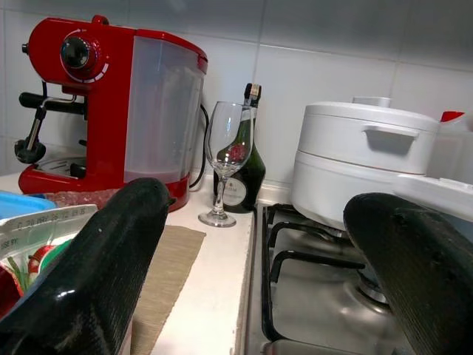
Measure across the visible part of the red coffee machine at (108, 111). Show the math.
True size ≈ 32.9 cm
Endpoints: (19, 99), (197, 123)
Apparent size = √((197 - 19)² + (123 - 99)²) = 180 px
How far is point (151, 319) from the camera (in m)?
0.244
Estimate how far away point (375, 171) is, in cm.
38.3
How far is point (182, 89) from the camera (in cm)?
46.7
